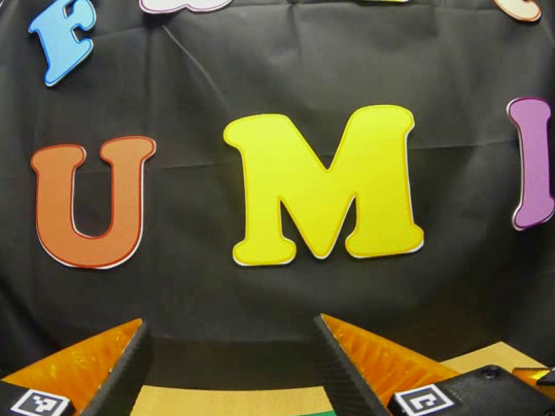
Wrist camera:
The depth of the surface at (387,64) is 0.56m.
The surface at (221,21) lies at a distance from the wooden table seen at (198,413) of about 0.88m.
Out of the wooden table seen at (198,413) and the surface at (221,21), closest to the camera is the wooden table seen at (198,413).
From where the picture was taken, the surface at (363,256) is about 0.55m away.
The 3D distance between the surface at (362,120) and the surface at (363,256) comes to 0.27m.
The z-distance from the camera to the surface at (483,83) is 0.54m.
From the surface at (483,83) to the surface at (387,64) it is 0.22m.
